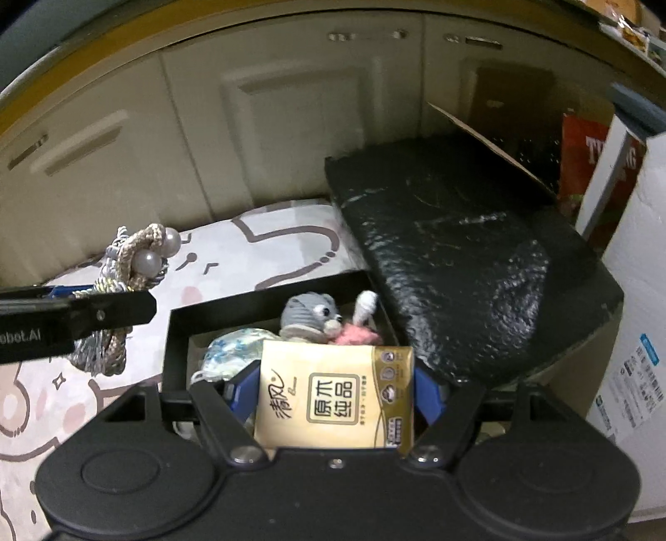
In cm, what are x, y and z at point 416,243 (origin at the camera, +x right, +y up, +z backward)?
(7.4, 4.4, -28.8)

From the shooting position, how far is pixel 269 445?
0.374 ft

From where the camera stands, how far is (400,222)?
1.013 feet

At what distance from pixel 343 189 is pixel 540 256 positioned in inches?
9.33

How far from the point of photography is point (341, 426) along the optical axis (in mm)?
116

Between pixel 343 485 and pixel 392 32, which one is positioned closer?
pixel 343 485

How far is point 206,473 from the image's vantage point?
0.153 feet

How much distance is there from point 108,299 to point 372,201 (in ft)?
0.932

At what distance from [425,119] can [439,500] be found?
0.496 m

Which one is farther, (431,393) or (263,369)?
(263,369)

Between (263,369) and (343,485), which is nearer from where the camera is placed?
(343,485)

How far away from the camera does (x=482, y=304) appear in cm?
24.0

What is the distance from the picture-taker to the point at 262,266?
1.299 feet

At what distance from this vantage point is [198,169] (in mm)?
403

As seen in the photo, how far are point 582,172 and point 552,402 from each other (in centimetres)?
38.6

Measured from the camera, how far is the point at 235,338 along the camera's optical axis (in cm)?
28.5

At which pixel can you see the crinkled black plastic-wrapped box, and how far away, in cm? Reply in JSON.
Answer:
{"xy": [462, 249], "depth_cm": 27.5}

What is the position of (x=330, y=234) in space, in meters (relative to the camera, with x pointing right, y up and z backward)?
(-0.012, 0.076, -0.428)
